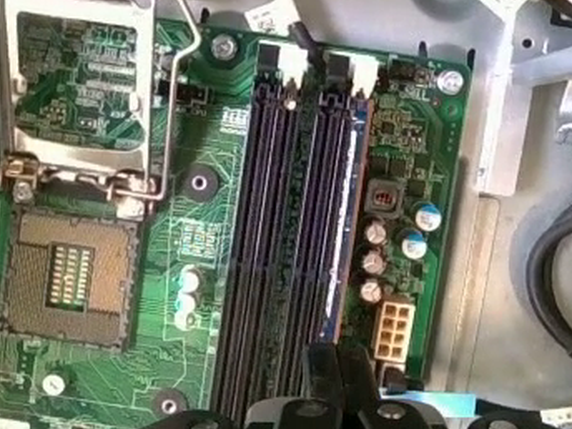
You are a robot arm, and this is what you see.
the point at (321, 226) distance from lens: 0.205 m
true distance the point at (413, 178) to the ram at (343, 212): 0.035 m
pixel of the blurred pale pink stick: No blurred pale pink stick in view
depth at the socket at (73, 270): 0.214 m
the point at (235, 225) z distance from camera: 0.206 m
